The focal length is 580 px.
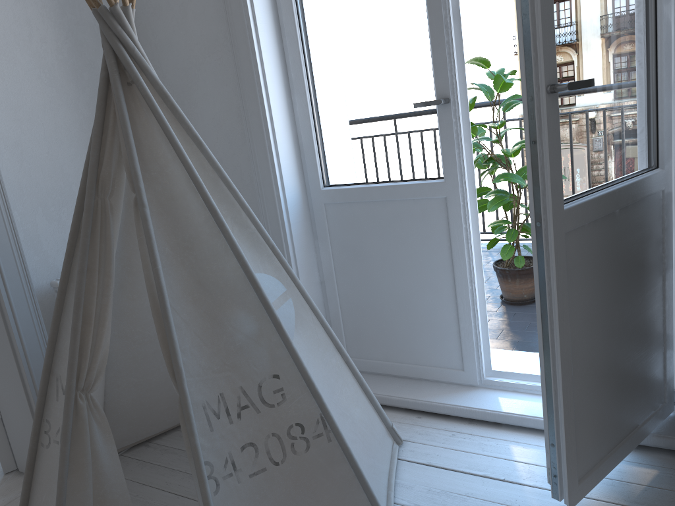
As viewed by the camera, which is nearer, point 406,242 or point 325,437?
point 325,437

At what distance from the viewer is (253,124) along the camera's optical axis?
2.13 m

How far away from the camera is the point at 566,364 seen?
1.37 metres

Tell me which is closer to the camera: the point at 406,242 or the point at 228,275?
the point at 228,275

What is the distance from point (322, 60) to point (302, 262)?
0.75m

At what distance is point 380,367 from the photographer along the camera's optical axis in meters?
2.34

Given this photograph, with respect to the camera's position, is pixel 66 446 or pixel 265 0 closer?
pixel 66 446

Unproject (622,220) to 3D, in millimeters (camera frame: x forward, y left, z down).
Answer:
(1482, -723, -95)

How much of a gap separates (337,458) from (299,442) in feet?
0.37

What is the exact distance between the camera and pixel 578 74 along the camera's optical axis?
1304mm

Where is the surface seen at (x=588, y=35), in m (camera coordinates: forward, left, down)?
(1.31, -0.57, -0.50)

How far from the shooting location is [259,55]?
2056 millimetres

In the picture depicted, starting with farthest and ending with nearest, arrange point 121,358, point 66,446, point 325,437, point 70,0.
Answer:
1. point 70,0
2. point 121,358
3. point 325,437
4. point 66,446

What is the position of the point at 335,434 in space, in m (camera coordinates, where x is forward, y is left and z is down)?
(1.50, 0.00, 0.45)

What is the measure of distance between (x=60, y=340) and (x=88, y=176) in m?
0.50

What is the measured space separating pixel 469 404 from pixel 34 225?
63.9 inches

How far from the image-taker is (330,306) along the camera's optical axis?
2384 mm

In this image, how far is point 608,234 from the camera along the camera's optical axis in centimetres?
145

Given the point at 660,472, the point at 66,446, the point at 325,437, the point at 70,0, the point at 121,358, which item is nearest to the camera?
the point at 66,446

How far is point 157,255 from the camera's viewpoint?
1384mm

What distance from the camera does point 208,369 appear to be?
4.68ft

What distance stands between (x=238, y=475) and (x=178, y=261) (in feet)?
1.77

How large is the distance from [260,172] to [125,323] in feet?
2.36
